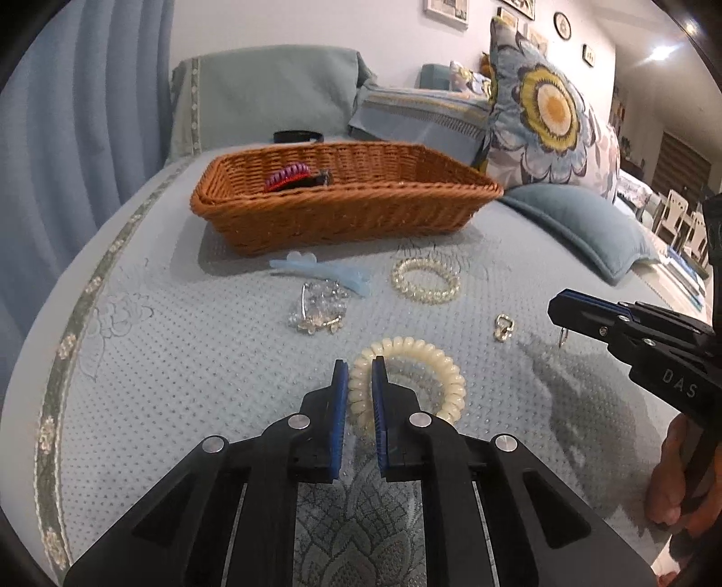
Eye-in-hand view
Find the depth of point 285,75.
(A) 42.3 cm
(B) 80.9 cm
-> (B)
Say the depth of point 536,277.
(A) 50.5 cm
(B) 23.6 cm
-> (B)
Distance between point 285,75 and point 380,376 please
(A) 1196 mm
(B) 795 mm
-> (A)
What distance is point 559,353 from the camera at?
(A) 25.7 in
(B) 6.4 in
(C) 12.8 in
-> (B)
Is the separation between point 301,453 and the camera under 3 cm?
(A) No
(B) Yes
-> (A)
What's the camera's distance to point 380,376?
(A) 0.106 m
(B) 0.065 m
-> (A)
